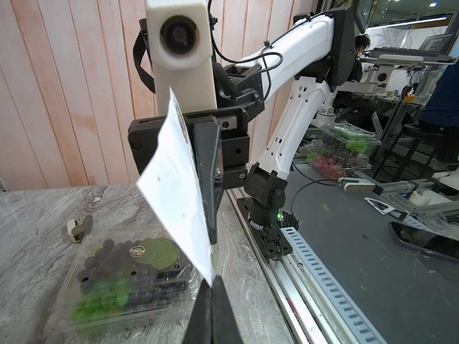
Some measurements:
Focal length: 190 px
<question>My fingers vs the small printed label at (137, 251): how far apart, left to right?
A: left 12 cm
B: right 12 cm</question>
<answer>A</answer>
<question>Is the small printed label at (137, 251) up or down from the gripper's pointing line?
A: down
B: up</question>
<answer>A</answer>
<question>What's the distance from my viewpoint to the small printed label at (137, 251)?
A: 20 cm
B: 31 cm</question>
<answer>B</answer>
